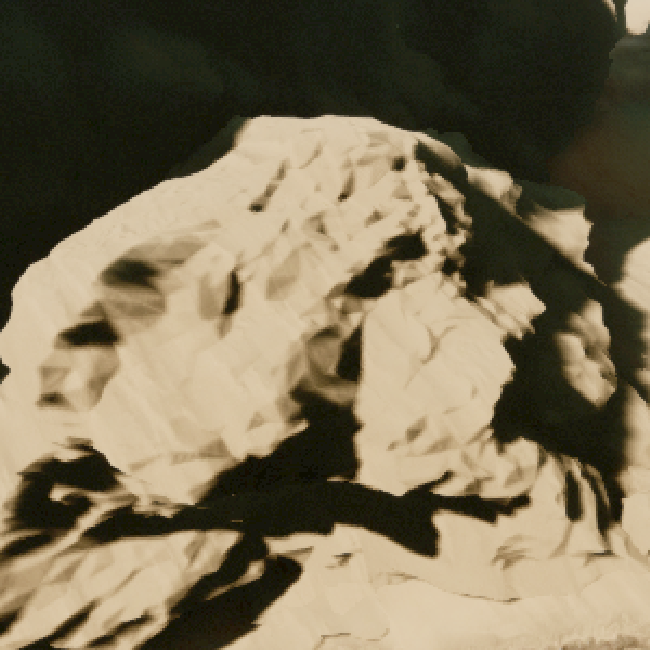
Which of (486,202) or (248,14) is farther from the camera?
(248,14)

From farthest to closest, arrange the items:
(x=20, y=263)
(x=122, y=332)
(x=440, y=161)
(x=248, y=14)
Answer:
(x=248, y=14), (x=20, y=263), (x=440, y=161), (x=122, y=332)

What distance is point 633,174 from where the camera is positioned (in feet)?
121

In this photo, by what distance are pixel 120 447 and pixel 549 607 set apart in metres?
11.7

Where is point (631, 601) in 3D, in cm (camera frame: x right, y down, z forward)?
(816, 729, 1778)

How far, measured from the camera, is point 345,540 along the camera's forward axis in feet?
65.3

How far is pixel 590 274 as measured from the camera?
27816 mm

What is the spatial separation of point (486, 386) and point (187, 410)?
6.86 metres

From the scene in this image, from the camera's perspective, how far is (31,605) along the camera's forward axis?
1860 centimetres

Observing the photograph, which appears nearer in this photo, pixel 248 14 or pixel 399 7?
pixel 248 14

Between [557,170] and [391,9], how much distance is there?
12569mm

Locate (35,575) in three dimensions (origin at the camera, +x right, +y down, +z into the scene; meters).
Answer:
(-6.55, 5.80, 18.56)

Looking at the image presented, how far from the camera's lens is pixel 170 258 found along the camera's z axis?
16.1 metres

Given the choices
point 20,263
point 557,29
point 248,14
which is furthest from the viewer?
point 557,29

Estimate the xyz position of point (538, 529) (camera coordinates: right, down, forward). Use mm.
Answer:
(5586, 5253, 17644)

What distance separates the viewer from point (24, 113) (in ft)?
73.7

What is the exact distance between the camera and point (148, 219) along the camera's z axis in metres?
17.5

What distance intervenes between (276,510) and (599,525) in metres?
8.90

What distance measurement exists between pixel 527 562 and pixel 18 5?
76.8ft

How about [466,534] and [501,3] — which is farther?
[501,3]

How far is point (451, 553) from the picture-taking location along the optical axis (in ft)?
61.3

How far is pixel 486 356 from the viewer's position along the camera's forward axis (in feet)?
56.4

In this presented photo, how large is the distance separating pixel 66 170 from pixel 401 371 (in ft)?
43.7
